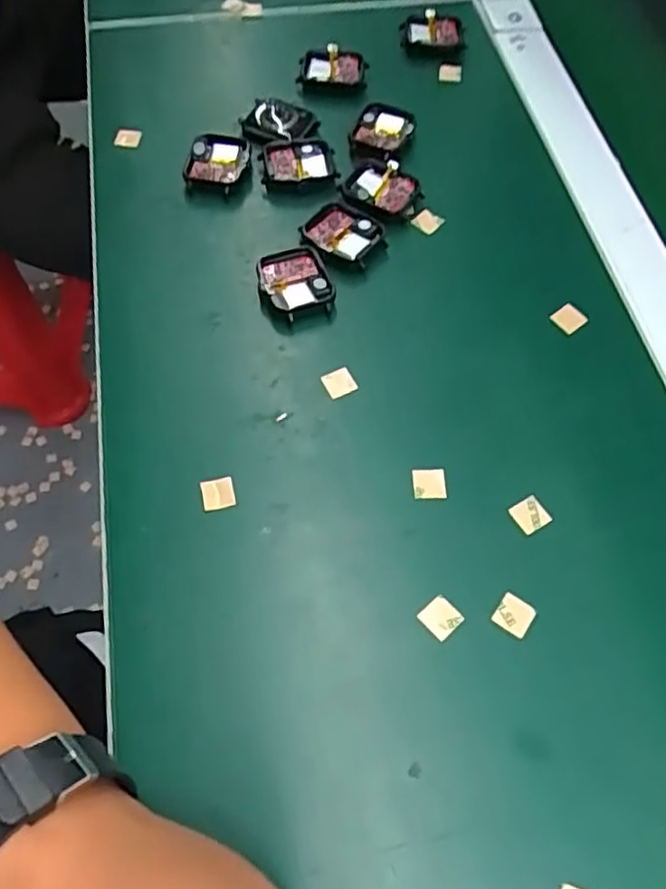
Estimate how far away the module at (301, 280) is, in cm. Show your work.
Opposite edges: (258, 296), (329, 279)
Physical size: about 4.1 cm
Size in pixels = sqrt((329 - 258)^2 + (296 - 279)^2) = 73 px
Focal length: about 680 px
Distance = focal length * physical size / size in pixels = 680 * 4.1 / 73 = 38.2 cm
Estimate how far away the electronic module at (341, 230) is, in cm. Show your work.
Opposite edges: (310, 218), (372, 250)
Physical size: about 4.1 cm
Size in pixels = sqrt((372 - 310)^2 + (250 - 218)^2) = 70 px
Distance = focal length * physical size / size in pixels = 680 * 4.1 / 70 = 39.8 cm
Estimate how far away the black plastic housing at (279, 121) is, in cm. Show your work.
Opposite edges: (240, 128), (317, 119)
Physical size: about 5.1 cm
Size in pixels = sqrt((317 - 240)^2 + (128 - 119)^2) = 78 px
Distance = focal length * physical size / size in pixels = 680 * 5.1 / 78 = 44.5 cm
